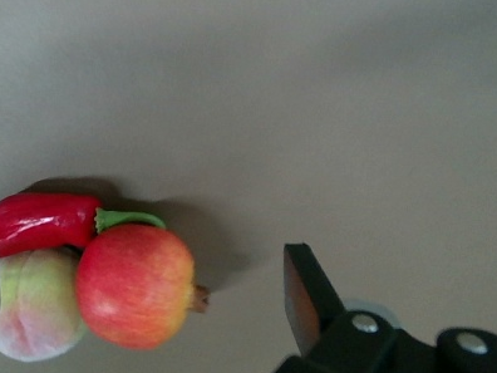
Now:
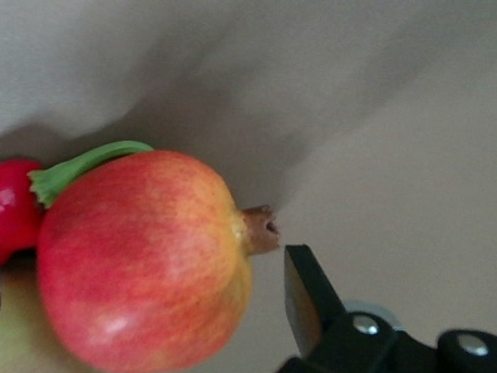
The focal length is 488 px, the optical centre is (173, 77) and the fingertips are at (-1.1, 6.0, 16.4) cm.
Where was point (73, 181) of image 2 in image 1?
[118, 225]
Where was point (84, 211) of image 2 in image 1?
[120, 248]
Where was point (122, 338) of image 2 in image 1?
[111, 318]
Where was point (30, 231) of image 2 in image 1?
[85, 241]
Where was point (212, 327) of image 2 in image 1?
[154, 334]
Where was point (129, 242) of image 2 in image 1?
[135, 275]
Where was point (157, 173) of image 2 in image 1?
[162, 247]
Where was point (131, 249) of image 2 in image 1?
[134, 279]
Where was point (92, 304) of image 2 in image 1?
[105, 295]
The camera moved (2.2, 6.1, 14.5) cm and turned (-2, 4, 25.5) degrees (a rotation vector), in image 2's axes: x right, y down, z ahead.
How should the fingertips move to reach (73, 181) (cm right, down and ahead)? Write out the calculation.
In image 1: (118, 225)
Lens distortion: small
With the camera's turn undone = (118, 225) rotated by (2, -4, -25.5) degrees = (150, 224)
Shift in x = 150 − 73 = 77 px
Pixels from centre = 150 − 173 = -23 px
Depth = (focal length × move right − pixels from centre × move ahead) ÷ shift = (488 × 2.2 − (-23) × 14.5) ÷ 77 = (1073.6 − (-333.5)) ÷ 77 = 1407.1 ÷ 77 = 18.3 cm
Right of the camera = (x − centre x) × depth ÷ focal length = (73 − 173) × 18.3 ÷ 488 = -3.8 cm
Down from the camera = (y − centre y) × depth ÷ focal length = (181 − 77) × 18.3 ÷ 488 = 3.9 cm
From the fingertips = (right, down, depth) − fingertips = (-3.8, 3.9, 18.3) − (-1.1, 6.0, 16.4) = (-2.7, -2.1, 1.9) cm
Between the fingers? no
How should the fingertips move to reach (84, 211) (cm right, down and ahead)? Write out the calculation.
In image 1: (120, 248)
Lens distortion: small
With the camera's turn undone = (120, 248) rotated by (2, -4, -25.5) degrees = (162, 244)
Shift in x = 162 − 84 = 78 px
Pixels from centre = 162 − 173 = -11 px
Depth = (focal length × move right − pixels from centre × move ahead) ÷ shift = (488 × 2.2 − (-11) × 14.5) ÷ 78 = (1073.6 − (-159.5)) ÷ 78 = 1233.1 ÷ 78 = 15.8 cm
Right of the camera = (x − centre x) × depth ÷ focal length = (84 − 173) × 15.8 ÷ 488 = -2.9 cm
Down from the camera = (y − centre y) × depth ÷ focal length = (211 − 77) × 15.8 ÷ 488 = 4.3 cm
From the fingertips = (right, down, depth) − fingertips = (-2.9, 4.3, 15.8) − (-1.1, 6.0, 16.4) = (-1.8, -1.7, -0.6) cm
Between the fingers? maybe
